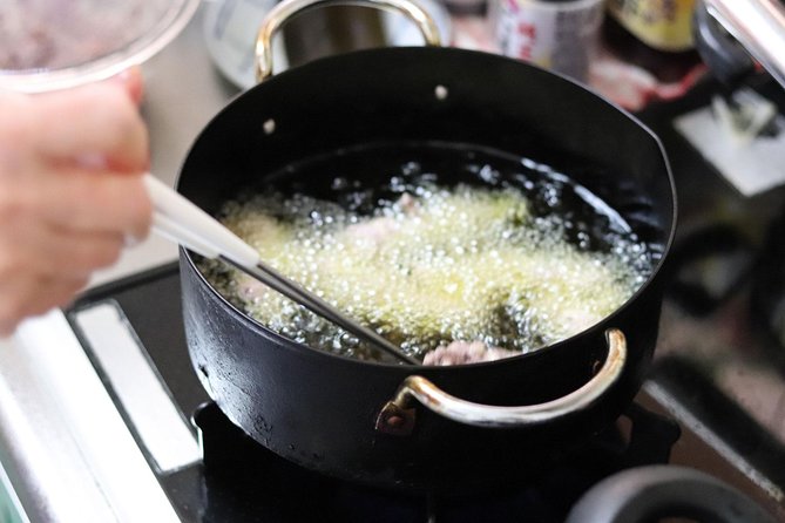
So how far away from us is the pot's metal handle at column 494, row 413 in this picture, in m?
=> About 0.627 m from the camera.
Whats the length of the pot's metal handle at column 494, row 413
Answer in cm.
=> Roughly 9.8 cm.
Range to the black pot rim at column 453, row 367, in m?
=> The black pot rim at column 453, row 367 sits about 0.647 m away.
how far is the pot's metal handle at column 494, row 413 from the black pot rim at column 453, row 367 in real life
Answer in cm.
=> Close to 3.0 cm.
